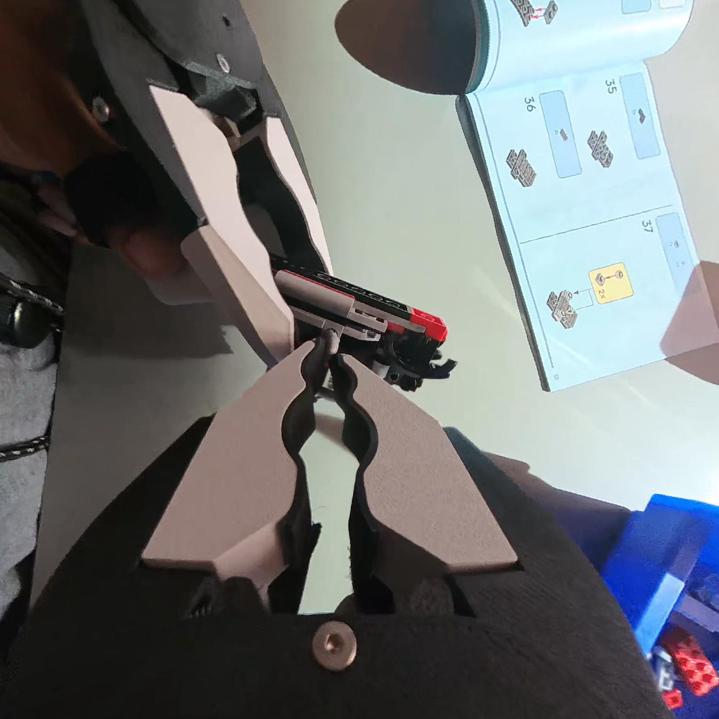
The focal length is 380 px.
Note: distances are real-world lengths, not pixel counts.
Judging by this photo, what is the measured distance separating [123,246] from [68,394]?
11.9 centimetres

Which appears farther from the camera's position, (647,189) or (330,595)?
(647,189)

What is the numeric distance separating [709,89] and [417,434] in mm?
358

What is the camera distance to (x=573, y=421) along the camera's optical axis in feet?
0.814

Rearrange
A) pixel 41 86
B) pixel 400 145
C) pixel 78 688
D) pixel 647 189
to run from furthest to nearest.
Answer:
pixel 647 189 → pixel 400 145 → pixel 41 86 → pixel 78 688

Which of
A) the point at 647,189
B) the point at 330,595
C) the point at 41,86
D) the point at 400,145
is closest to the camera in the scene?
the point at 41,86

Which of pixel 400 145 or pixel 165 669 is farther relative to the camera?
pixel 400 145

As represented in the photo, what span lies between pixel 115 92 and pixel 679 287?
0.323 meters

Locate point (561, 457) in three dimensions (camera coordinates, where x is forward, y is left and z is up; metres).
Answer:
(0.244, -0.127, -0.064)

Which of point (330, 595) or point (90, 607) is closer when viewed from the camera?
point (90, 607)

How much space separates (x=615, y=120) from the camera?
274 mm

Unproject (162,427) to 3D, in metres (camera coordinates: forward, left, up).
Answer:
(0.208, 0.114, -0.040)

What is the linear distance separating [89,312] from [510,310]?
252mm

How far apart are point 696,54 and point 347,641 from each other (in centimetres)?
41.3

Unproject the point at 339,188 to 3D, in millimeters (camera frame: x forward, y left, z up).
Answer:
(241, 13, 103)

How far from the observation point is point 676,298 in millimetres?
268

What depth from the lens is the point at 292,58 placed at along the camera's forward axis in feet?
0.805

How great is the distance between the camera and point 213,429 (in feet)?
0.293

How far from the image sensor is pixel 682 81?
287mm

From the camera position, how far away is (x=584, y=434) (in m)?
0.248

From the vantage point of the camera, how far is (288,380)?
110 millimetres

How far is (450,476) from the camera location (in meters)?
0.081

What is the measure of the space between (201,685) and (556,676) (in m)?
0.045
